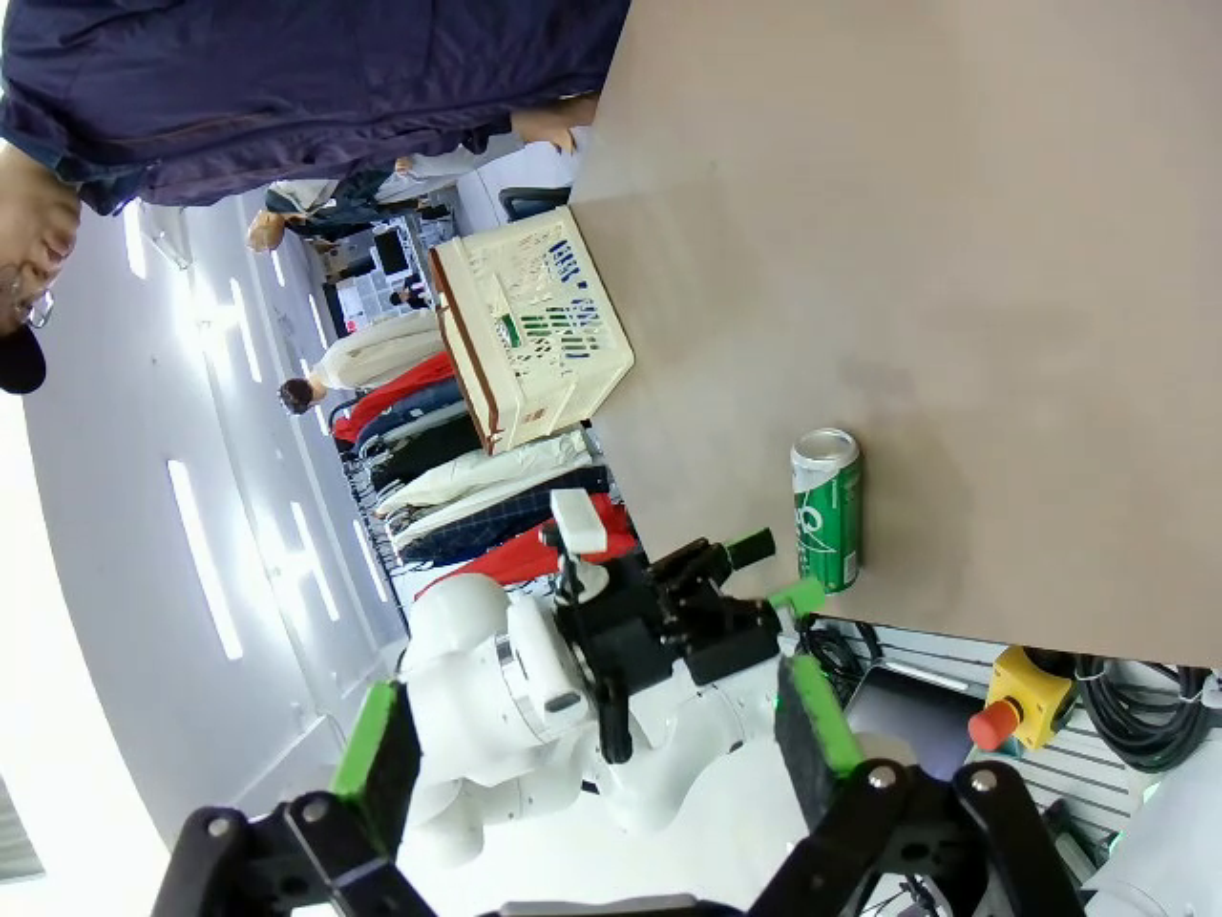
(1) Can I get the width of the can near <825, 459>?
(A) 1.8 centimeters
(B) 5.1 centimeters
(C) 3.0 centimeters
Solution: B
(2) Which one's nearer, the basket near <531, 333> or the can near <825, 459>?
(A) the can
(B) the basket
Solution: A
